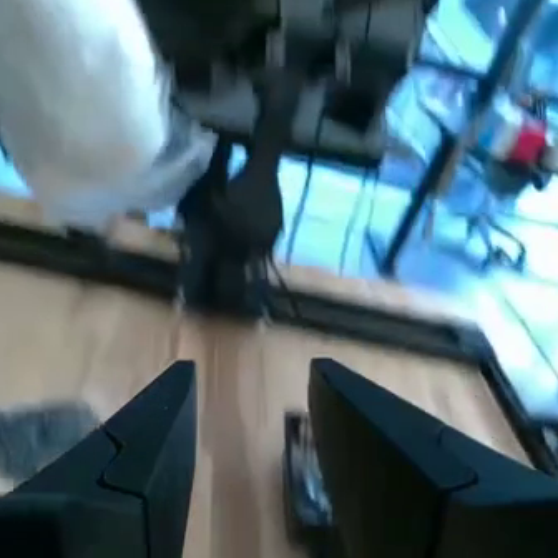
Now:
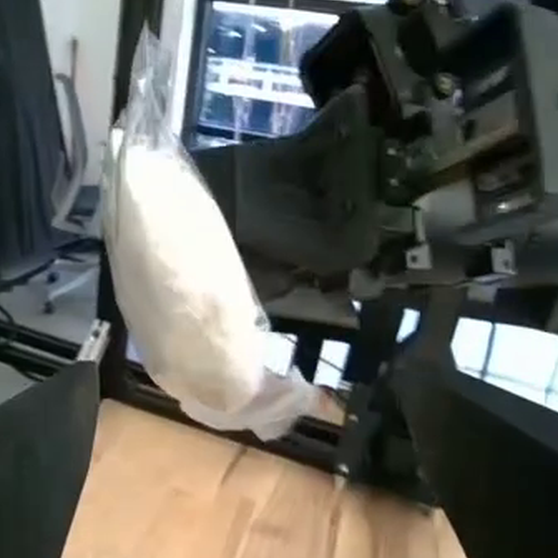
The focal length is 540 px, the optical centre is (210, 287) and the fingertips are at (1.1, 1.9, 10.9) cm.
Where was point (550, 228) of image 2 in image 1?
[379, 36]
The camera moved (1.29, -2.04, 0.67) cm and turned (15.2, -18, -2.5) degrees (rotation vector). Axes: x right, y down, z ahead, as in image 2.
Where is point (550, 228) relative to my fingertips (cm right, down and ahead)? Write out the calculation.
Match in image 1: (379, 36)
Lens distortion: small
Without the rotation = (379, 36) rotated by (-15.2, 18, 2.5) degrees = (577, 181)
Shift in y = 181 - 228 = -47 px
Pixels from centre = 181 - 287 = -106 px
Depth = (focal length * move down - pixels from centre * move ahead) / shift = (540 * (-2.04) - (-106) * 0.67) / (-47) = (-1101.6 - (-71.02)) / (-47) = -1030.58 / (-47) = 21.9 cm
Right of the camera = (x - centre x) * depth / focal length = (550 - 210) * 21.9 / 540 = 13.8 cm
Down from the camera = (y - centre y) * depth / focal length = (228 - 287) * 21.9 / 540 = -2.4 cm
Offset = (right, down, depth) - fingertips = (13.8, -2.4, 21.9) - (1.1, 1.9, 10.9) = (12.7, -4.3, 11.0) cm
Would closing now pinch that exact spot? no
